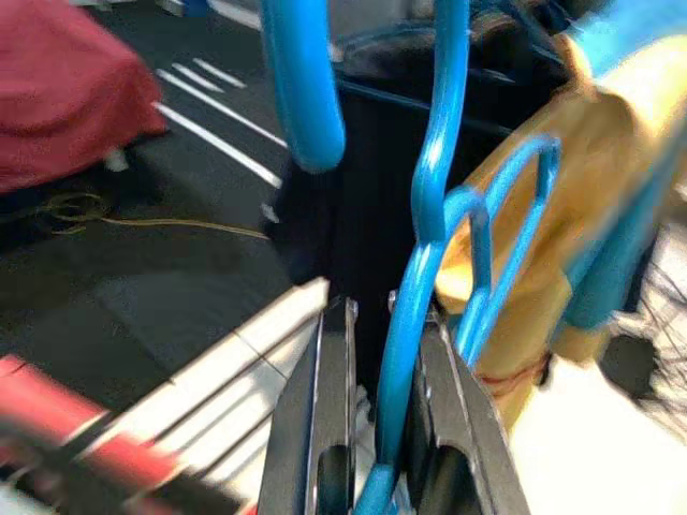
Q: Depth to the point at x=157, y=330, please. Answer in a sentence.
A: It's about 100.9 centimetres away.
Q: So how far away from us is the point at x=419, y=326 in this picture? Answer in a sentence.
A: I'd say 7.9 centimetres.
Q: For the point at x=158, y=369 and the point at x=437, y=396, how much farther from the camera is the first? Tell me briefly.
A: Approximately 87.3 centimetres.
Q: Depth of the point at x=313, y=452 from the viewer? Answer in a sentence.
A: Its depth is about 6.6 centimetres.
